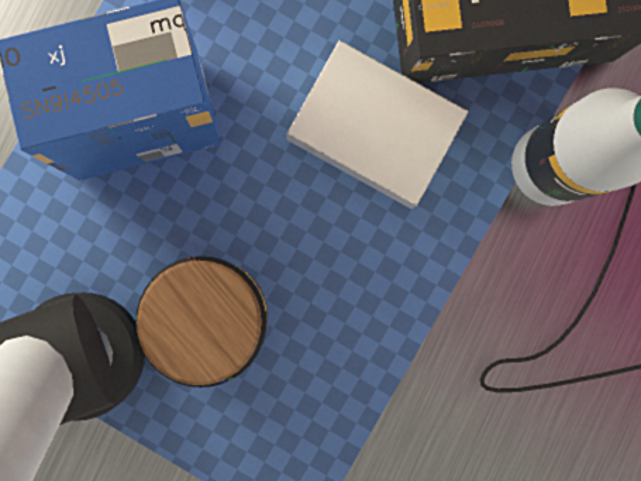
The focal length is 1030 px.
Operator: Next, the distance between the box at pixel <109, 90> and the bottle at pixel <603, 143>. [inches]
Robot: 11.0
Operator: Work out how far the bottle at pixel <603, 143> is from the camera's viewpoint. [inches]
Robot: 23.2
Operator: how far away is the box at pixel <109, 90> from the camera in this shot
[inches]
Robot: 22.7
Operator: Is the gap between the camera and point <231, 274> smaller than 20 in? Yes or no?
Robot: No.
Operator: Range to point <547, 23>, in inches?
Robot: 26.6
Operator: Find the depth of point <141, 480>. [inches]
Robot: 29.1
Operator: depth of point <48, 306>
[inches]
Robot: 22.9
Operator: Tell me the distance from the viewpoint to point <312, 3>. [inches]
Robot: 29.8
